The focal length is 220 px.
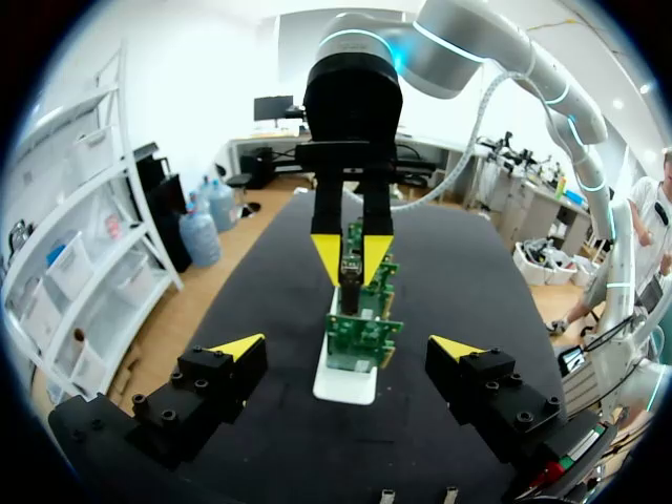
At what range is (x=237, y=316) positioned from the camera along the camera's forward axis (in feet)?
1.122

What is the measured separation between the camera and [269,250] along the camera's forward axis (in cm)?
48.7

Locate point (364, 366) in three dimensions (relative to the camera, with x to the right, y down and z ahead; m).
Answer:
(0.023, 0.131, 0.241)

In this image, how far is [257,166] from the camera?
249.7 cm

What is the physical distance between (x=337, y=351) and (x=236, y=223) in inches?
82.41

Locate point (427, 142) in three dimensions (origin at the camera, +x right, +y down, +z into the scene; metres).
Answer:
(0.887, -1.241, 2.048)

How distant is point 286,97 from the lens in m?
2.220

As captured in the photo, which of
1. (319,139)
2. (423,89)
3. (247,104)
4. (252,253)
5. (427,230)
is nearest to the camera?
(319,139)

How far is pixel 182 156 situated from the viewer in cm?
146.0

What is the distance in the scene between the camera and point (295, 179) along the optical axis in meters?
2.933

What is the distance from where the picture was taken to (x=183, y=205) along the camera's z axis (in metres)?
1.308

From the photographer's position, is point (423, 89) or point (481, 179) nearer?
point (423, 89)

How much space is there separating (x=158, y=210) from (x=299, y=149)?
5.212 feet

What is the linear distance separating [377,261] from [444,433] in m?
0.258

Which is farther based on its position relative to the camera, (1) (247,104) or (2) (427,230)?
(1) (247,104)

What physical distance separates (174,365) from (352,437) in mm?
1231

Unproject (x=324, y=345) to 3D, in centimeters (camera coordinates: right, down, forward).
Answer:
(-3.1, 13.1, 31.0)

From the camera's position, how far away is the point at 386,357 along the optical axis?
0.708 feet

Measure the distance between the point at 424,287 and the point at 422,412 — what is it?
243 mm

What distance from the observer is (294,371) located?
10.99 inches

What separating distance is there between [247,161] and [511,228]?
119.40 inches

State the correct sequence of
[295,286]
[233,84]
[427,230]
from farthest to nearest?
[233,84], [427,230], [295,286]

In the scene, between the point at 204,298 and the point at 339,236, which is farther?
the point at 204,298
